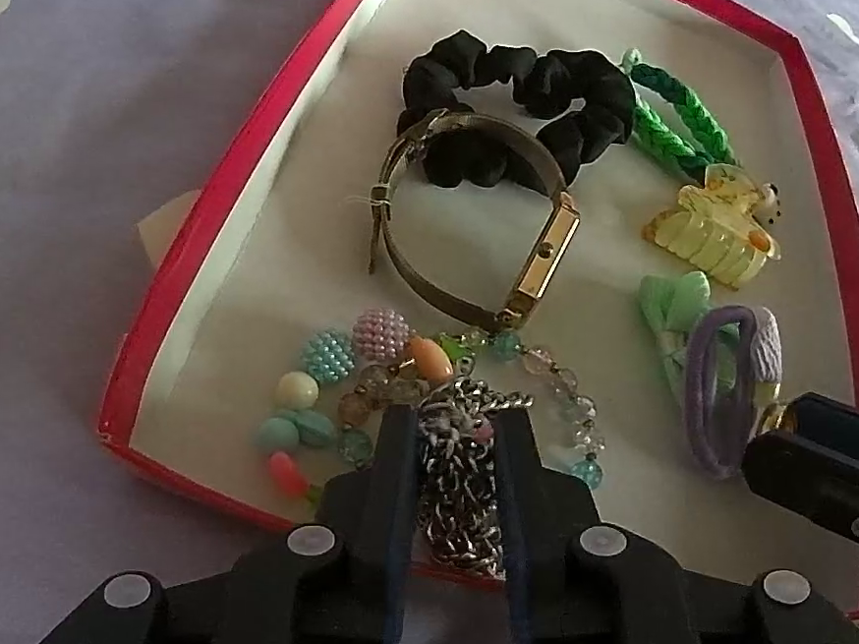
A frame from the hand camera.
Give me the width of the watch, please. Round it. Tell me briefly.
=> Maybe 6 centimeters.
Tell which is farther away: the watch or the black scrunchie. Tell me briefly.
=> I'd go with the black scrunchie.
